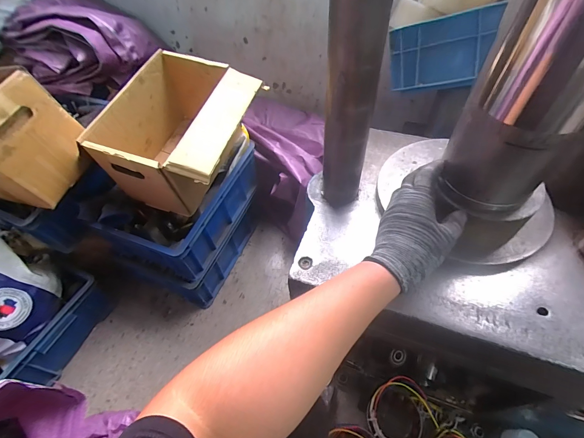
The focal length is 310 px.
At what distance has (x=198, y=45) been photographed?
3.586 feet

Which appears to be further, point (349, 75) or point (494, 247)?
point (494, 247)

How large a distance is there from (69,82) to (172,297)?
27.40 inches

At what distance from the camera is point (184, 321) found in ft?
2.872

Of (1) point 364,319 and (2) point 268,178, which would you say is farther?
(2) point 268,178

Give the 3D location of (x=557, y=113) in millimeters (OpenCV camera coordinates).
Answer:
(262, -104, 302)

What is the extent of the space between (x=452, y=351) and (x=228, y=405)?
61.0 cm

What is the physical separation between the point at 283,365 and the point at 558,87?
36.6 centimetres

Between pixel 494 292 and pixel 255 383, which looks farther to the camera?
pixel 494 292

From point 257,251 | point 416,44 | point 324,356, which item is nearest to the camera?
point 324,356

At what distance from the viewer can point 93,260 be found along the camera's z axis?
97.5 cm

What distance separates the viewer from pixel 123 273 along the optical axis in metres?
0.920

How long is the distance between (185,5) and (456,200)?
104.0cm

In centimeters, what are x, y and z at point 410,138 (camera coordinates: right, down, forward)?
(24.3, -16.4, 62.6)

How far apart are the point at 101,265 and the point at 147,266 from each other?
283mm

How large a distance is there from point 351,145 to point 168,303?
749mm

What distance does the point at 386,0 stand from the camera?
299 mm

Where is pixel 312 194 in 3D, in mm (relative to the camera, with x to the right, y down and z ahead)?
(37, -45, 552)

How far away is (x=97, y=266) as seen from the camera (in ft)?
3.336

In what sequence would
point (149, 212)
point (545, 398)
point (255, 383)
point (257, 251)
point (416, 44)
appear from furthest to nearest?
point (257, 251) > point (149, 212) > point (416, 44) > point (545, 398) > point (255, 383)

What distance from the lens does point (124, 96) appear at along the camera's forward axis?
687 millimetres

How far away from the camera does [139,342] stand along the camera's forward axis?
0.850 m

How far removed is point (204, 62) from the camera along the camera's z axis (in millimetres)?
727
